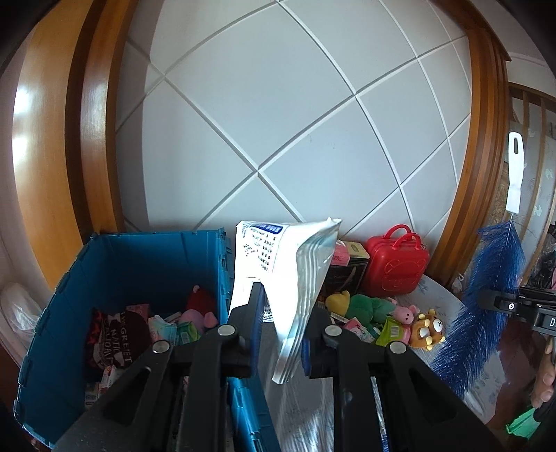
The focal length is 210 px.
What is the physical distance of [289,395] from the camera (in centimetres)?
43.9

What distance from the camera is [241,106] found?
20.47 inches

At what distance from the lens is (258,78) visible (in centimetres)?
48.8

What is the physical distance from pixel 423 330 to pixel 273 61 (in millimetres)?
971

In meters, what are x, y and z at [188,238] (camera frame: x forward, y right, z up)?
(0.544, -0.241, -0.008)

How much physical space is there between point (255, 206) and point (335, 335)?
2.056 feet

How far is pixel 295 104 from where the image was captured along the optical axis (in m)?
0.55

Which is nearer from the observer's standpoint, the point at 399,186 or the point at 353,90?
the point at 353,90

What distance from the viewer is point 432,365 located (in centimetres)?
48.7

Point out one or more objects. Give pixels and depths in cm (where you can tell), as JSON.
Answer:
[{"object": "blue crate", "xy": [115, 264], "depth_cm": 50.1}, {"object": "white wipes pack", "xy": [288, 278]}, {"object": "white padded headboard", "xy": [278, 121], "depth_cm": 56.6}]

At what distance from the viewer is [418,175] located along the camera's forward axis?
77.8cm

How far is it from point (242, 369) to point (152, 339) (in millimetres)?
453

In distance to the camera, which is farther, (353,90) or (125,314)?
(353,90)

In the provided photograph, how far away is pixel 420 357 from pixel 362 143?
783 millimetres

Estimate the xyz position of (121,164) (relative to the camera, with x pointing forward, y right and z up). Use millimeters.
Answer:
(495, -472, 215)

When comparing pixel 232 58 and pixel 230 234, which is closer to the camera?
pixel 232 58

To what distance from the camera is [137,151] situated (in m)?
0.49

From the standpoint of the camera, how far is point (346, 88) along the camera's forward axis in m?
0.55
